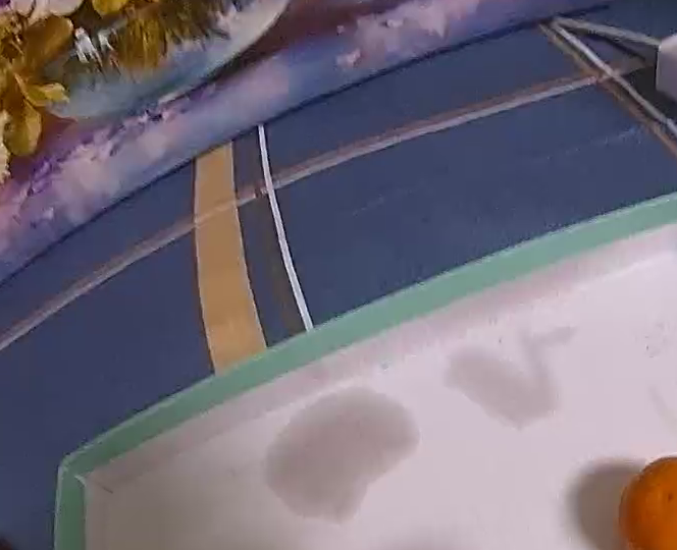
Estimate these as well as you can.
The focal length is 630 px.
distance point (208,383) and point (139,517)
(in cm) About 6.8 cm apart.
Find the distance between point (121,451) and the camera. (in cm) Depth: 24.3 cm.
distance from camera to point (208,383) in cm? Maybe 23.5 cm.
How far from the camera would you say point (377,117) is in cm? Maybe 36.1 cm.
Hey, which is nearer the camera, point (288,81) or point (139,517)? That would be point (139,517).
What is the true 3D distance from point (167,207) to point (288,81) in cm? That's roughly 10.6 cm.
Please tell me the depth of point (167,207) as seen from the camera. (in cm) Roughly 37.9 cm.
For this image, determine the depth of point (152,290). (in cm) Point (152,290) sits about 32.7 cm away.
